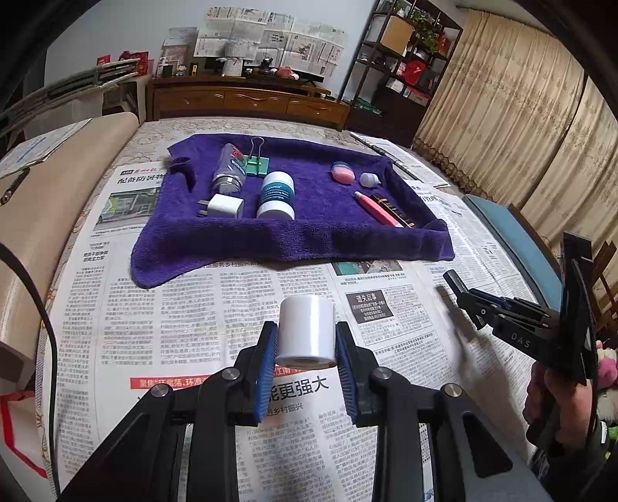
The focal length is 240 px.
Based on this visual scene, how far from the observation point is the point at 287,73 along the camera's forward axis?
150.1cm

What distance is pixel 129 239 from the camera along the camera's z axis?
0.183 meters

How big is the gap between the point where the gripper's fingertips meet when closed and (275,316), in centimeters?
5.2

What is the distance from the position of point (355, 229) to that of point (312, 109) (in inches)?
84.25

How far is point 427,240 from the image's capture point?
10.28 inches

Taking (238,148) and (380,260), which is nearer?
(380,260)

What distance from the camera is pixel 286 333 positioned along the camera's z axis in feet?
0.340

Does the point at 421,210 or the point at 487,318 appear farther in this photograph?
the point at 421,210

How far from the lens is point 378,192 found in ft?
1.174

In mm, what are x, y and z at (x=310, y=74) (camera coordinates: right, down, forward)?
(52, -1782, 1645)

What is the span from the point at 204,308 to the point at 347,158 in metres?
0.333

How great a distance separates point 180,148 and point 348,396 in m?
0.321

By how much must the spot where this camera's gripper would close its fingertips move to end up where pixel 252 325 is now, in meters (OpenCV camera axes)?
(-0.038, 0.007, 0.038)

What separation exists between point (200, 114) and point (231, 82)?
37.5cm

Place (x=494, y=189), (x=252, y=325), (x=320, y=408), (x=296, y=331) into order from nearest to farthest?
(x=296, y=331) < (x=320, y=408) < (x=252, y=325) < (x=494, y=189)

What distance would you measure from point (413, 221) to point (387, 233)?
0.127 metres

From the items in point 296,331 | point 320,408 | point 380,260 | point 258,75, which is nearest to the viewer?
point 296,331

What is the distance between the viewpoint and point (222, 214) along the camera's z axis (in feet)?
0.656

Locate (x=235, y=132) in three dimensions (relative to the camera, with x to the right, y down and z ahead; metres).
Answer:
(-0.139, -0.272, 0.403)

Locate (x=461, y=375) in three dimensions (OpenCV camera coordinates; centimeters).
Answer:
(15.6, 10.6, 18.3)

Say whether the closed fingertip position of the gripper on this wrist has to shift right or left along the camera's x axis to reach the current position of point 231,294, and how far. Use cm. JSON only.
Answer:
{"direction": "left", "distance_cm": 5.7}

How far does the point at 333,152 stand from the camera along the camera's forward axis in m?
0.359

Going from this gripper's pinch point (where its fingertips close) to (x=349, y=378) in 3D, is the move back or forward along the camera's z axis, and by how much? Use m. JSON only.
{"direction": "back", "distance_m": 0.051}

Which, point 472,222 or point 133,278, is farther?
point 472,222

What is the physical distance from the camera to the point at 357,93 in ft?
6.015

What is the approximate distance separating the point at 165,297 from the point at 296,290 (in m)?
0.107

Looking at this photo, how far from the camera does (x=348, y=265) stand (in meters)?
0.235
